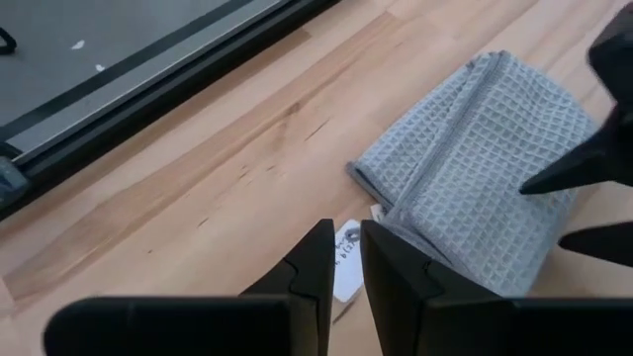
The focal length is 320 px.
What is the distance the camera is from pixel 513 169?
243 millimetres

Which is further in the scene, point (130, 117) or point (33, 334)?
point (130, 117)

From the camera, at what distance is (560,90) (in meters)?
0.258

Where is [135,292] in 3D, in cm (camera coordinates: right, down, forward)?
(-11.7, 7.1, 20.3)

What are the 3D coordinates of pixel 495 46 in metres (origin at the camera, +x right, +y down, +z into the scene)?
(0.164, -0.125, 0.295)

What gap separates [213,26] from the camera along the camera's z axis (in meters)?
0.279

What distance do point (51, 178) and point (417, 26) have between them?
32.7cm

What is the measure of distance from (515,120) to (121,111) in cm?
30.3

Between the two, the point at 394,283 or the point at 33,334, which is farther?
the point at 33,334

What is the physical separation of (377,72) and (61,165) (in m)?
0.252

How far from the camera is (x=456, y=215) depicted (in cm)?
22.7

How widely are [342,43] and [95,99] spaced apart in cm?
20.9

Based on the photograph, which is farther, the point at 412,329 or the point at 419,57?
the point at 419,57

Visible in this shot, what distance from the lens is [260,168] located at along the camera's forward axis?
0.785ft

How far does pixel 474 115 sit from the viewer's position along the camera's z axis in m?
0.248

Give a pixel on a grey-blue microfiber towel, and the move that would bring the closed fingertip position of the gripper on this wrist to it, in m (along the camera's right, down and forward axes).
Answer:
[475, 178], offset (0.107, -0.021, 0.130)

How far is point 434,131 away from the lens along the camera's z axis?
24.6cm

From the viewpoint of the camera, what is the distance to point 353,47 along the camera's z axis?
0.289 m
